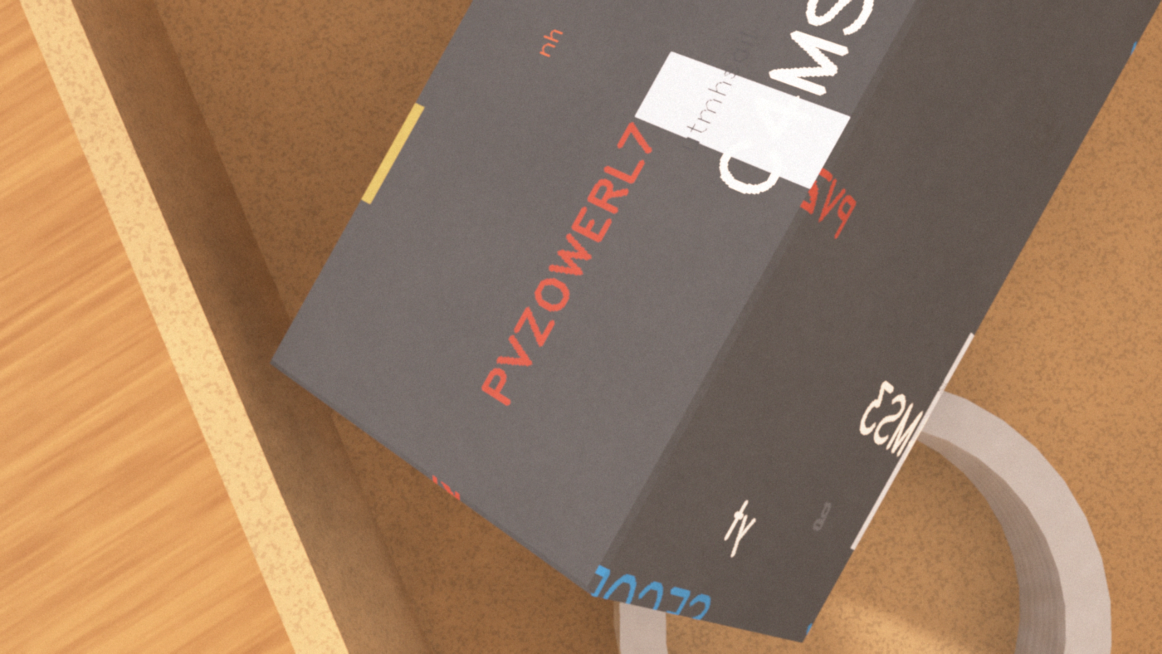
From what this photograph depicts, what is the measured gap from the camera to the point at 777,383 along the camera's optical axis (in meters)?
0.17

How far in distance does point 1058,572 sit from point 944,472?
0.108 feet

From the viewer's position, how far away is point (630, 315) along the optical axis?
16.7 centimetres

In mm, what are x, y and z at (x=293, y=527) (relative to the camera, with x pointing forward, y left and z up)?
(193, 43, -30)

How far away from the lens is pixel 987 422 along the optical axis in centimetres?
24.5

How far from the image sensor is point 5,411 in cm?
26.7

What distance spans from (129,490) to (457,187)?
12.2 centimetres

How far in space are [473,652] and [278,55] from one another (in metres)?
0.13

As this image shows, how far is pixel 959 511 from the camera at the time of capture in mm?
267

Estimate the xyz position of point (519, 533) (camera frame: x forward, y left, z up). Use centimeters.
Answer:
(16.6, 0.8, -2.7)

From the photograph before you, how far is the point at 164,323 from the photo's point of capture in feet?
0.64

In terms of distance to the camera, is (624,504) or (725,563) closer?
(624,504)

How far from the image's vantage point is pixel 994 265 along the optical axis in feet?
0.70

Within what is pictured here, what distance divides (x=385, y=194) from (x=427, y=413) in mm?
37

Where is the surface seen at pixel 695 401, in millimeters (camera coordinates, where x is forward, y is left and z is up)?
(159, -14, -9)

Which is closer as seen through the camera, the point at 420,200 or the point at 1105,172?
the point at 420,200

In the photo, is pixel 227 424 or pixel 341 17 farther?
pixel 341 17

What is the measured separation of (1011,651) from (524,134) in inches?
6.23

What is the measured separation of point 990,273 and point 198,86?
0.538ft

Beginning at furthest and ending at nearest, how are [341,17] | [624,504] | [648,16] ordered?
[341,17], [648,16], [624,504]

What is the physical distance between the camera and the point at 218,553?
0.27 meters

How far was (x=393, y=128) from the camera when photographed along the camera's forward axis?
0.27m

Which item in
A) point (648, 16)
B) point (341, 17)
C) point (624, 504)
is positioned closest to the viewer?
point (624, 504)
